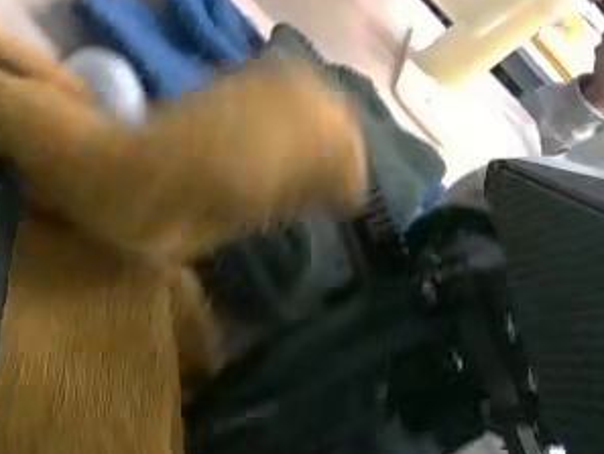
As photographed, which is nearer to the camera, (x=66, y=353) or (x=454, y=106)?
(x=66, y=353)

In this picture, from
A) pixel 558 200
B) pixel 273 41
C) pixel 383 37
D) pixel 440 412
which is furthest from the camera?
pixel 383 37

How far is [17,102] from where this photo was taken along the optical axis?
0.093 m

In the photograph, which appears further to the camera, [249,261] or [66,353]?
[249,261]

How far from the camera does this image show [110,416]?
0.116 meters

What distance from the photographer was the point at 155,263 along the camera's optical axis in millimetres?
124

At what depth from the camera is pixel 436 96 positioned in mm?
479

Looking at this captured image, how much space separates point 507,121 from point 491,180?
0.561 metres

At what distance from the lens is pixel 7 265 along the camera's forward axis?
0.300 feet

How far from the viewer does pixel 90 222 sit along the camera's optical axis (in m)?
0.101

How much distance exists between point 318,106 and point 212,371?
0.068m

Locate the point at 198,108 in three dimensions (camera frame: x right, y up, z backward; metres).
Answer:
(-0.013, 0.015, -0.098)

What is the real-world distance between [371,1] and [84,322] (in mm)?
438

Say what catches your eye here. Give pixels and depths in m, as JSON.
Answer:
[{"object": "mustard sock", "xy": [1, 147], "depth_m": 0.093}]

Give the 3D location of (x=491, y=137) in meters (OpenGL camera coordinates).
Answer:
(0.119, 0.058, -0.528)

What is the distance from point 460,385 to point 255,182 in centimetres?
8.2

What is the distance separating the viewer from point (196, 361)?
0.148m

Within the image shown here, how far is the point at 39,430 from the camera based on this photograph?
0.110 m
